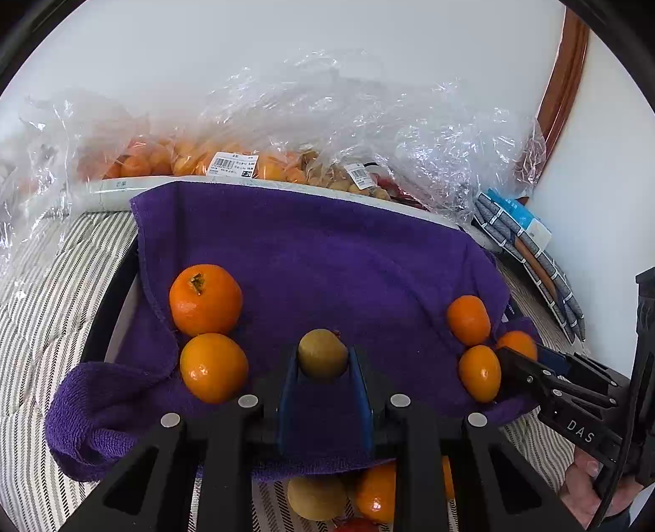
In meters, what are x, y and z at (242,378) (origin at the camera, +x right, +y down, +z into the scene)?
(-0.040, 0.052, 0.108)

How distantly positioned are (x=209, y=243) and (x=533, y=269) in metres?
0.415

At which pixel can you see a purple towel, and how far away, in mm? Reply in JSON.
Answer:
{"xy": [327, 264], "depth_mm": 211}

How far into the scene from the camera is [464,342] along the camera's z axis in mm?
174

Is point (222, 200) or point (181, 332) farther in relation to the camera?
point (222, 200)

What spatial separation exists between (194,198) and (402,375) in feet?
0.691

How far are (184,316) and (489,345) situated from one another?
23.6 cm

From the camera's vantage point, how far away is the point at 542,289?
0.944 ft

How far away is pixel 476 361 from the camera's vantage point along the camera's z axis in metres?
0.147

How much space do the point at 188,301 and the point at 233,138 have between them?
0.248m

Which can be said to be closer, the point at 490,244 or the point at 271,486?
the point at 271,486

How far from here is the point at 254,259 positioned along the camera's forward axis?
0.633ft

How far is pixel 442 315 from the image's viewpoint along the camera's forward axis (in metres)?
0.199

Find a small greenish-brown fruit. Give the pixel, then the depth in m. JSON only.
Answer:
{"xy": [323, 354], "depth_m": 0.109}

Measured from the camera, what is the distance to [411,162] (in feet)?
1.053

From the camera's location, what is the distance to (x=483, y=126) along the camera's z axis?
10.07 inches

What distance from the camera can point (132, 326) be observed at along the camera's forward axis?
0.384 feet

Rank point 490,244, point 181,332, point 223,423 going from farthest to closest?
point 490,244 → point 181,332 → point 223,423

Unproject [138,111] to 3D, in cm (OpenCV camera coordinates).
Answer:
(-26.3, -22.6, 24.1)
